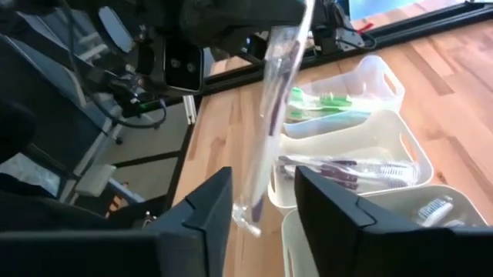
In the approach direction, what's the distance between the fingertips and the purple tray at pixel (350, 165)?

~21.2 cm.

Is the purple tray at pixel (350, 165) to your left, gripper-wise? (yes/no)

No.

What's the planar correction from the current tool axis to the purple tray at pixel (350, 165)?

Right 13.3 cm; down 10.3 cm.

